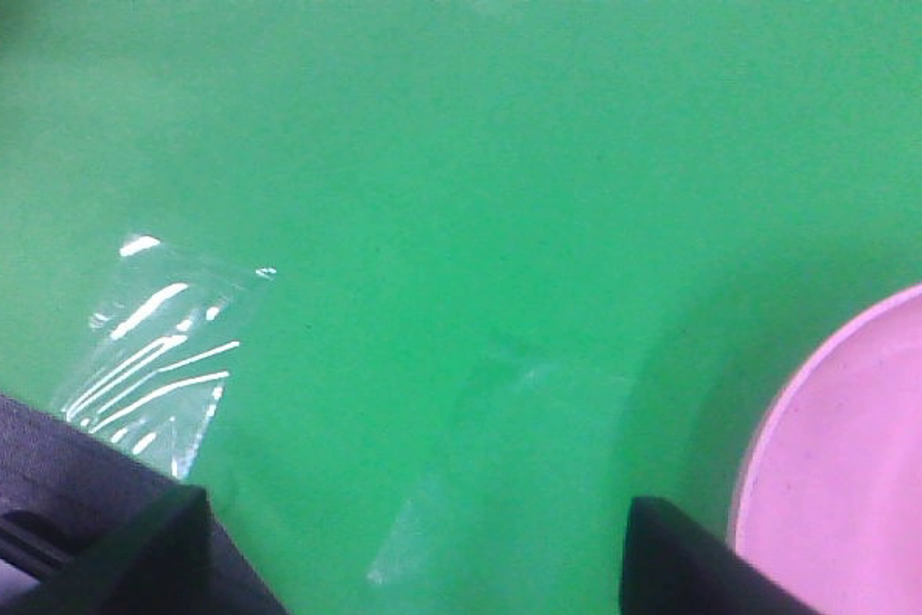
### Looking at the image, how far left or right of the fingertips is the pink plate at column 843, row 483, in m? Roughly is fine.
Right 0.15 m.

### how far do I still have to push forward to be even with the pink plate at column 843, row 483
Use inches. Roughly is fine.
Around 5 in.

